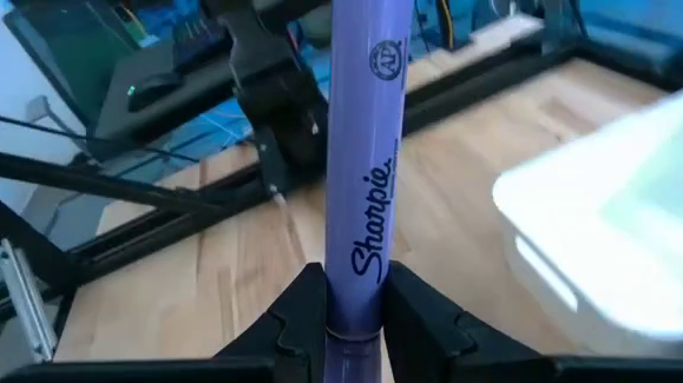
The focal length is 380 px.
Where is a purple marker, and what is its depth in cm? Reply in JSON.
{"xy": [372, 21], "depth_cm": 7.4}
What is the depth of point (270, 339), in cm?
6.3
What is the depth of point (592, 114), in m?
0.403
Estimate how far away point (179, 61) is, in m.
0.841
